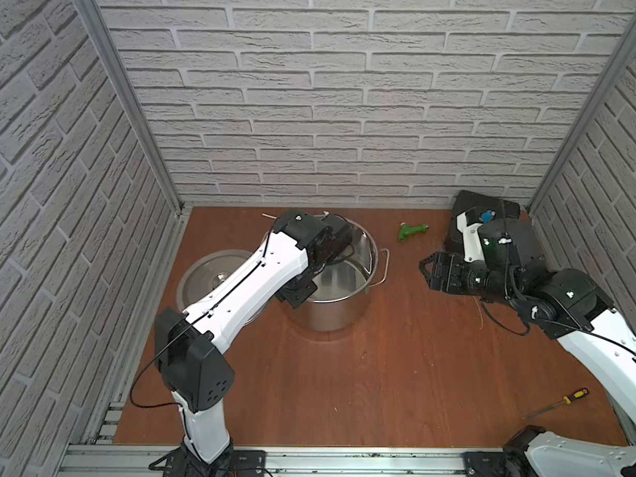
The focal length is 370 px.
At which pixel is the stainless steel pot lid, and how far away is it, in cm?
(205, 275), 103.4 cm
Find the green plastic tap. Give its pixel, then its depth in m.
(405, 230), 1.155 m
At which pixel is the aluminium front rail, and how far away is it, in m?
(311, 474), 0.770 m
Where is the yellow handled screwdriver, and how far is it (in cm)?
(566, 401), 84.5 cm
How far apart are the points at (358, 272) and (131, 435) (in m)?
0.66
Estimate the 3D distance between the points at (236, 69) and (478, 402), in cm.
97.6
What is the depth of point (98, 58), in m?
0.86
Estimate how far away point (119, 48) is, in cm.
88.5
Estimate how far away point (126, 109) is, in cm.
96.6
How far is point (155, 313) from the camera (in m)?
0.99
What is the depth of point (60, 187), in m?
0.74
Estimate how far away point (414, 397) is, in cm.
85.7
